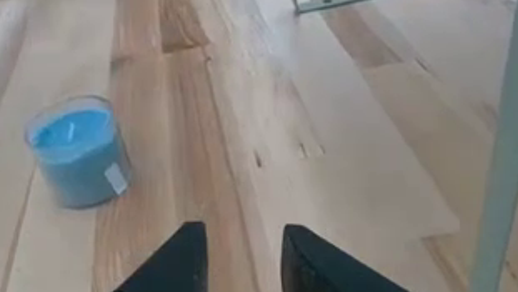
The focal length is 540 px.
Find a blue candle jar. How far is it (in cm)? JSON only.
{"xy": [72, 134], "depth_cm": 29.6}
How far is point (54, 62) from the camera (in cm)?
47.0
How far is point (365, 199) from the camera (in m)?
0.27
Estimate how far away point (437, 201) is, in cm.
26.4
